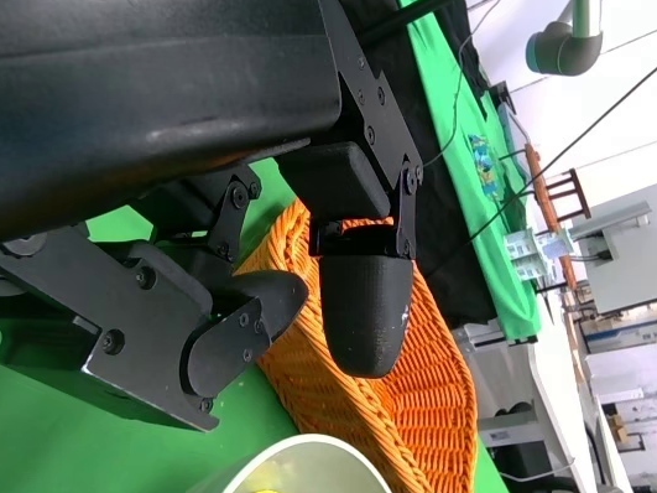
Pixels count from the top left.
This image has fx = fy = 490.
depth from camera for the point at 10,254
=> 6.8 cm
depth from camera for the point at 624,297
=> 117.7 cm
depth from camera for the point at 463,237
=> 92.9 cm
